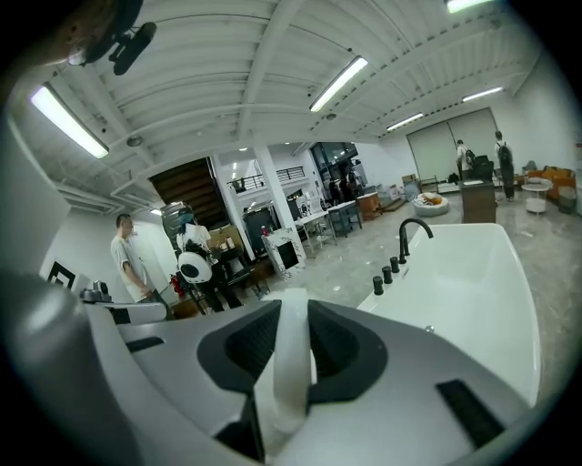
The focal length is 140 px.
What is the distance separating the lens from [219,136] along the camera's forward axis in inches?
81.96

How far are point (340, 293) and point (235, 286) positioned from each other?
2008 mm

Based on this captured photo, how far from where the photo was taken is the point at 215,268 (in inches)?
58.18

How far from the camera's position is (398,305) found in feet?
1.572

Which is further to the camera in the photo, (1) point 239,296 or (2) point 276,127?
(2) point 276,127

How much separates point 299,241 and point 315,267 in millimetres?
613

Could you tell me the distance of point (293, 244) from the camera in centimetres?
234.1

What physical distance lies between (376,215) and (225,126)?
4.460 metres

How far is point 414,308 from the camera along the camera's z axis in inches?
17.48

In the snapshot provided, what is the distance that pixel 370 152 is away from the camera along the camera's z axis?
442.0cm

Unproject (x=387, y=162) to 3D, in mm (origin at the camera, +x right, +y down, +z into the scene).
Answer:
(3442, -2680, 4141)

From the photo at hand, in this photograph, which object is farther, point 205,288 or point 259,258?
point 259,258

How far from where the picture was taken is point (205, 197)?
3211 mm

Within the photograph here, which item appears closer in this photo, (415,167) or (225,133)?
(225,133)

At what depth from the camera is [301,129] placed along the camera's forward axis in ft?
9.543

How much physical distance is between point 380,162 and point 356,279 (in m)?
4.956

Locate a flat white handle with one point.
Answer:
[287, 364]

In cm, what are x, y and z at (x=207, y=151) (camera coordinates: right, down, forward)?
(-158.3, -153.4, 204.7)
